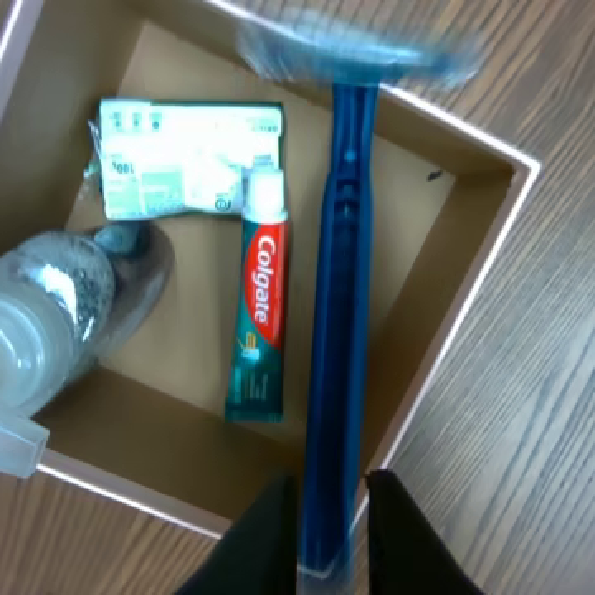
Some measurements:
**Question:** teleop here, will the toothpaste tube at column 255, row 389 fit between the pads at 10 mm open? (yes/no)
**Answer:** No

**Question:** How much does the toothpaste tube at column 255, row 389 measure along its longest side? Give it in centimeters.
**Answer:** 13.9 cm

